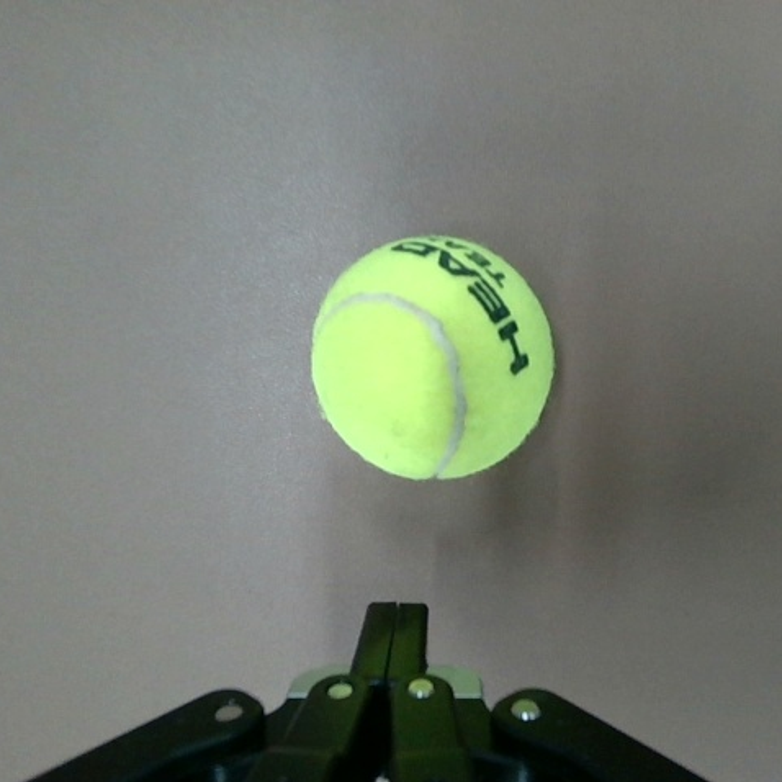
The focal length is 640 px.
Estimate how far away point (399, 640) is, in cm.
14.1
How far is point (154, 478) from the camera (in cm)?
21.3
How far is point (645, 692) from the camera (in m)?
0.214
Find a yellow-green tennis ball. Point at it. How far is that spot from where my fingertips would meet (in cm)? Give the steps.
Where the fingertips would meet: pixel (395, 639), depth: about 16.4 cm
Yellow-green tennis ball: pixel (432, 359), depth: about 15.4 cm
Ahead = object depth - fingertip depth = 15.4 - 16.4 = -1.0 cm
Right of the fingertips: about 1.0 cm
Down from the fingertips: about -7.2 cm
Total distance = sqrt(ahead^2 + right^2 + down^2) = sqrt((-1.0)^2 + 1.0^2 + (-7.2)^2) = 7.3 cm
